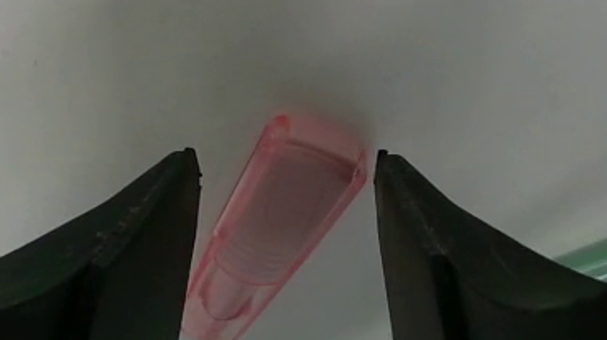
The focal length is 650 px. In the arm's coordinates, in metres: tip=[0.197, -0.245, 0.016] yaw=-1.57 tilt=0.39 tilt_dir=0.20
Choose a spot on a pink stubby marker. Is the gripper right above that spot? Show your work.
Pink stubby marker: at (305, 171)
Spot straight below the gripper: (285, 162)
Error right in the picture ≈ 0.005 m
Error up in the picture ≈ -0.002 m
Picture right, in the arm's axes = (cos(yaw), sin(yaw)) = (cos(-1.57), sin(-1.57)) = (0.001, -1.000)
Picture up, in the arm's axes = (-sin(yaw), cos(yaw)) = (1.000, 0.001)
Move = error right * picture right + error up * picture up = 0.005 * (0.001, -1.000) + (-0.002) * (1.000, 0.001) = (-0.002, -0.005) m
Target = tip + move = (0.197, -0.245) + (-0.002, -0.005) = (0.195, -0.250) m
Length of the move = sqrt((-0.002)^2 + (-0.005)^2) = 0.005 m
Lined up (within 0.02 m)? 0.005 < 0.02, so yes
